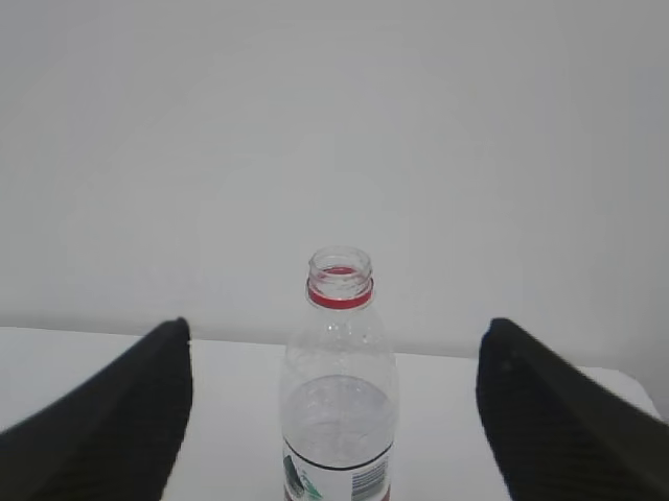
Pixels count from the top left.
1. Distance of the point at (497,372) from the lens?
10.4 centimetres or so.
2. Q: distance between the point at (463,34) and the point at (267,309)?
~31.5 centimetres
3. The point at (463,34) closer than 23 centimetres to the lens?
no
